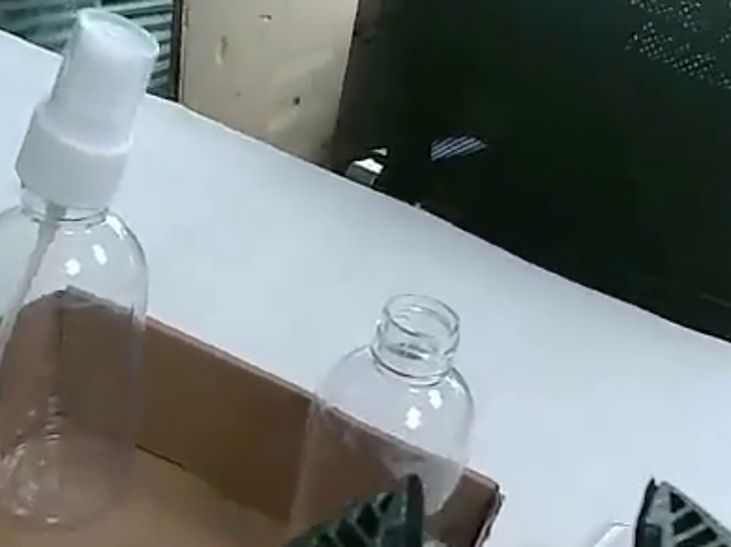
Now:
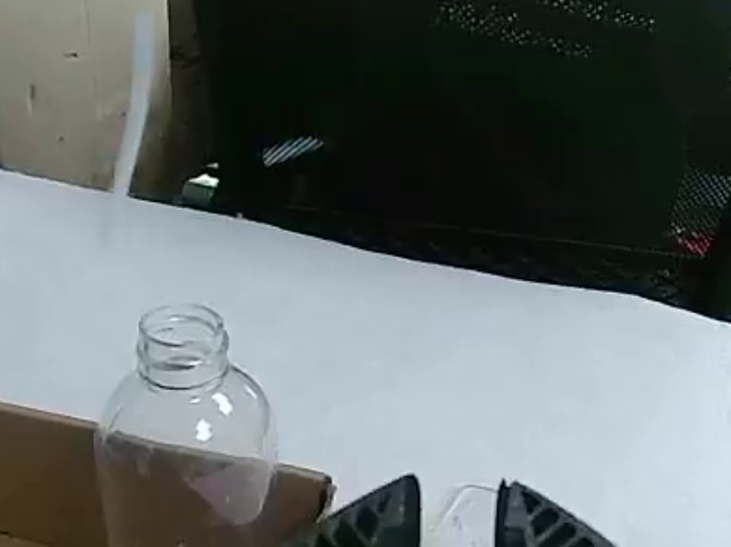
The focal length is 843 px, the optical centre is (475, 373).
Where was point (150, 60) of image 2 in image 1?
[334, 35]
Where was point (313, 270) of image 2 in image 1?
[480, 273]
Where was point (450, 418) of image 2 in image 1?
[595, 449]
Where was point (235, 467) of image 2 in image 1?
[427, 462]
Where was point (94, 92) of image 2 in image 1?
[278, 56]
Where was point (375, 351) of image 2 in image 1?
[530, 365]
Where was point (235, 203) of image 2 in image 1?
[401, 189]
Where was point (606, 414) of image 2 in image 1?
out of view
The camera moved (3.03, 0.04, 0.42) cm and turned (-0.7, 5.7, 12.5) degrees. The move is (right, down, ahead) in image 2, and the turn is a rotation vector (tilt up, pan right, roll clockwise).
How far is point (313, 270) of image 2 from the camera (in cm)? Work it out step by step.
In image 1: (480, 273)
Lens distortion: small
With the camera's turn undone = (480, 273) rotated by (0.7, -5.7, -12.5) degrees = (373, 272)
Parallax in x = 373 − 313 = 60 px
Pixels from centre = 373 − 475 = -102 px
Depth = (focal length × move right − pixels from centre × move ahead) / parallax = (843 × 3.03 − (-102) × 0.42) / 60 = (2554.29 − (-42.84)) / 60 = 2597.13 / 60 = 43.3 cm
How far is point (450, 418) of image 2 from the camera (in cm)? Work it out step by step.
In image 1: (595, 449)
Lens distortion: small
With the camera's turn undone = (595, 449) rotated by (0.7, -5.7, -12.5) degrees = (523, 420)
Parallax in x = 523 − 450 = 73 px
Pixels from centre = 523 − 475 = 48 px
Depth = (focal length × move right − pixels from centre × move ahead) / parallax = (843 × 3.03 − 48 × 0.42) / 73 = (2554.29 − 20.16) / 73 = 2534.13 / 73 = 34.7 cm
